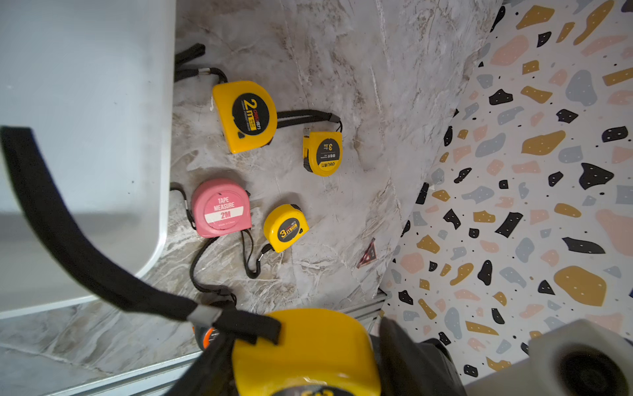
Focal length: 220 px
- Is the arm lined up on the pink tape measure at (x=221, y=205), give or take 1.9 inches? Return a boolean.
- False
- Give the along-axis distance from the fingertip plane to the pink tape measure at (x=221, y=205). (Unit: inches)
- 5.8 inches.
